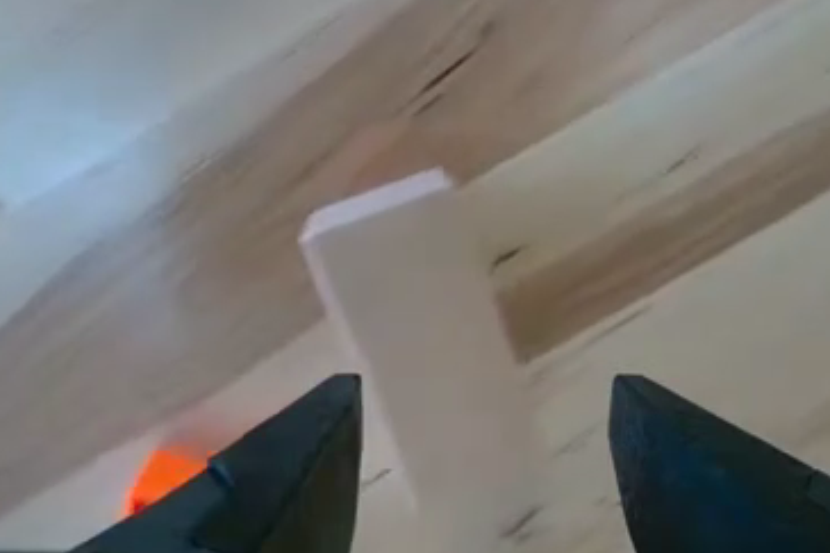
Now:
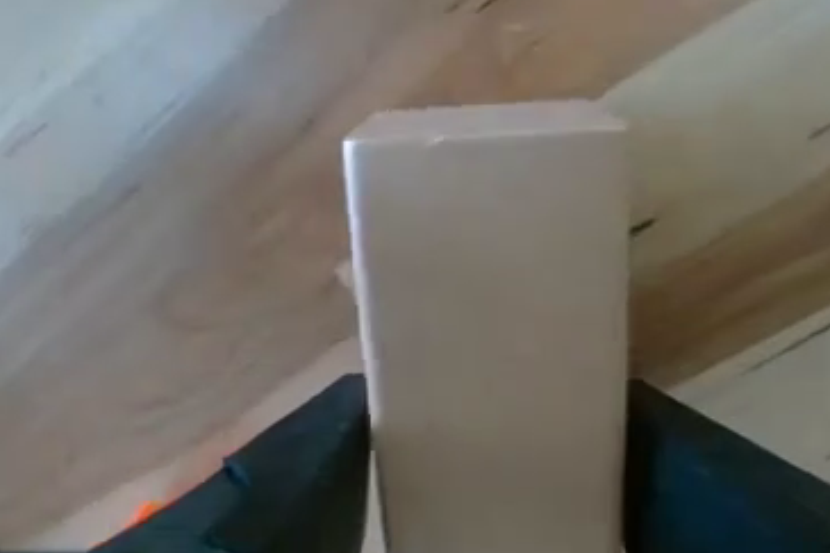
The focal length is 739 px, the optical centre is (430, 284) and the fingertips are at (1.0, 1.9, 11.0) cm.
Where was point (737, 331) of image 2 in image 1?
[574, 320]
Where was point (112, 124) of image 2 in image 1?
[161, 169]
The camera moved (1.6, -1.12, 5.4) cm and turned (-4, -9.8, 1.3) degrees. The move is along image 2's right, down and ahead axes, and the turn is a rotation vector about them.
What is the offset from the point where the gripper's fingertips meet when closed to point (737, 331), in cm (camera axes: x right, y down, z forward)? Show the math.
Match in image 1: (574, 320)
Lens distortion: small
Without the rotation = (574, 320) rotated by (4, 9.8, -1.3) degrees = (711, 264)
Shift in y = 264 - 331 = -67 px
Pixels from centre = 264 - 284 = -20 px
Depth = (focal length * move down - pixels from centre * move ahead) / shift = (739 * (-1.12) - (-20) * 5.4) / (-67) = (-827.68 - (-108)) / (-67) = -719.68 / (-67) = 10.7 cm
Right of the camera = (x - centre x) * depth / focal length = (737 - 430) * 10.7 / 739 = 4.4 cm
Down from the camera = (y - centre y) * depth / focal length = (331 - 284) * 10.7 / 739 = 0.7 cm
From the fingertips = (right, down, depth) - fingertips = (4.4, 0.7, 10.7) - (1.0, 1.9, 11.0) = (3.4, -1.2, -0.3) cm
Between the fingers? maybe
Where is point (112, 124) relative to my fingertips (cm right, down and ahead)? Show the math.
Match in image 1: (161, 169)
Lens distortion: small
Without the rotation = (161, 169) rotated by (4, 9.8, -1.3) degrees = (292, 127)
Shift in x = 292 - 112 = 180 px
Pixels from centre = 292 - 430 = -138 px
Depth = (focal length * move right - pixels from centre * move ahead) / shift = (739 * 1.6 - (-138) * 5.4) / 180 = (1182.4 - (-745.2)) / 180 = 1927.6 / 180 = 10.7 cm
Right of the camera = (x - centre x) * depth / focal length = (112 - 430) * 10.7 / 739 = -4.6 cm
Down from the camera = (y - centre y) * depth / focal length = (124 - 284) * 10.7 / 739 = -2.3 cm
From the fingertips = (right, down, depth) - fingertips = (-4.6, -2.3, 10.7) - (1.0, 1.9, 11.0) = (-5.6, -4.2, -0.3) cm
Between the fingers? no
